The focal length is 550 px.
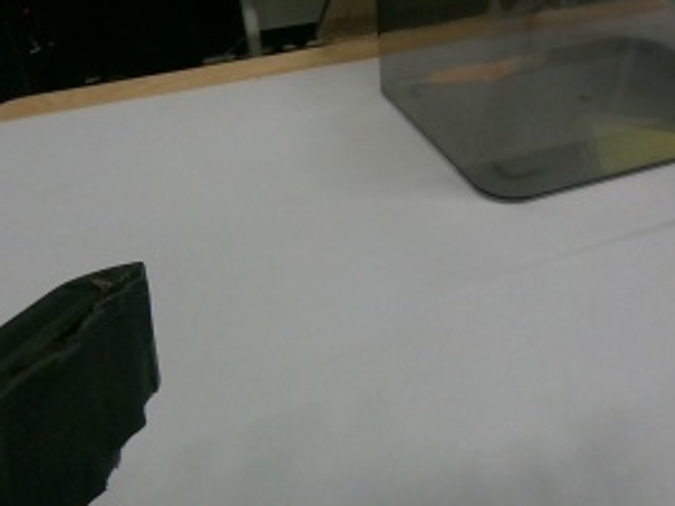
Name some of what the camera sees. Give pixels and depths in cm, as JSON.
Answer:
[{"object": "box", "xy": [618, 89], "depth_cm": 23.8}]

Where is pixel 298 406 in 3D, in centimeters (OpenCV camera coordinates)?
(-1.3, 5.2, 18.5)

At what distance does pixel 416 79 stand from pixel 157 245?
0.17 meters

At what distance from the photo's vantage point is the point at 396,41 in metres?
0.32

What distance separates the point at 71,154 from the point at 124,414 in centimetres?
29.8

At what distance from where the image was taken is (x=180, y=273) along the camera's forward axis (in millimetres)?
245

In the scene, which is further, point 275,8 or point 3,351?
point 275,8

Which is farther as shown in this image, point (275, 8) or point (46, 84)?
point (275, 8)

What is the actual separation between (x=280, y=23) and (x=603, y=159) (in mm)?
1577

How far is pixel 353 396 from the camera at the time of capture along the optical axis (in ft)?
0.61

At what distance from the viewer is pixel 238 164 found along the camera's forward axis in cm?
31.2

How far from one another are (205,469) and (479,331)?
10.7cm

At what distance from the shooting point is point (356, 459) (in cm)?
16.8

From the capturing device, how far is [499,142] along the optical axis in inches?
9.67

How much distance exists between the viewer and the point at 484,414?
17.6 cm

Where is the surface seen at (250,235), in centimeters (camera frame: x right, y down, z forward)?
(-4.0, -0.8, 26.1)

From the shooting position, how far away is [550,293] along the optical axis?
0.705 feet

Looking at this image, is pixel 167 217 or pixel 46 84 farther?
pixel 46 84
